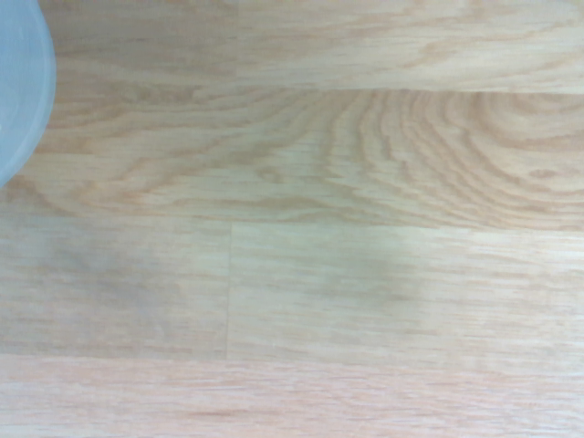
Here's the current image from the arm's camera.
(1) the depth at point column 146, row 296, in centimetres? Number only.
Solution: 20.8
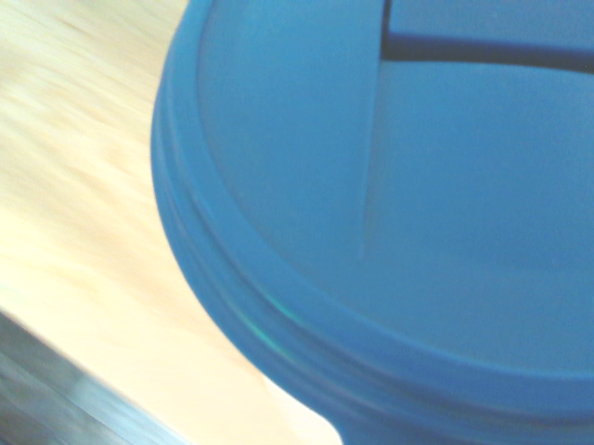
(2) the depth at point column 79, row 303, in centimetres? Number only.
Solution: 35.4
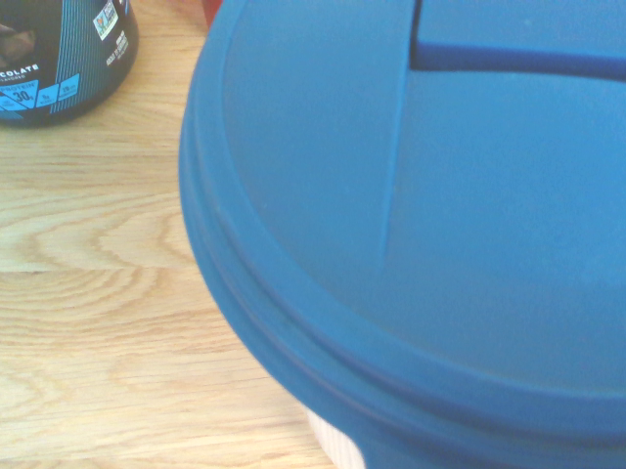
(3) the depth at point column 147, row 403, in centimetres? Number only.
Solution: 30.2
